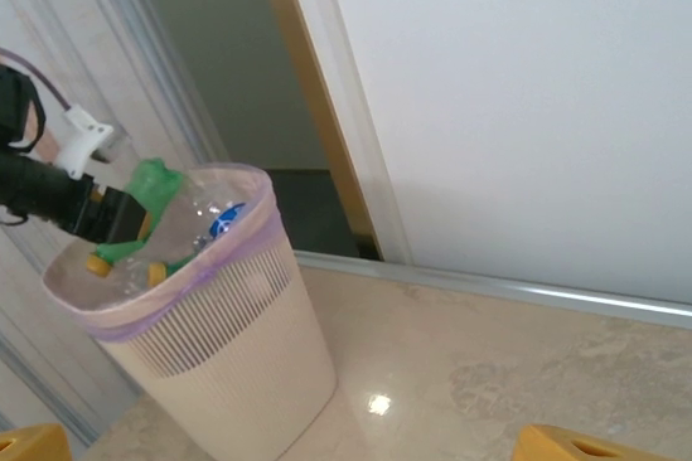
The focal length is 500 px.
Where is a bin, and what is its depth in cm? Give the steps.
Location: (222, 341)
Edges: (140, 384), (287, 239)
Size in pixels = √((287 - 140)² + (384 - 239)²) = 206 px
True size ≈ 22.1 cm
Depth = focal length × true size / size in pixels = 500 × 22.1 / 206 = 53.6 cm
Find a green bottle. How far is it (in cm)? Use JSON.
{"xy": [155, 184], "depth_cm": 58.1}
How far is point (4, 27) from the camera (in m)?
0.669
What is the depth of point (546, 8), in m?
0.520
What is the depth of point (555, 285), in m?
0.684
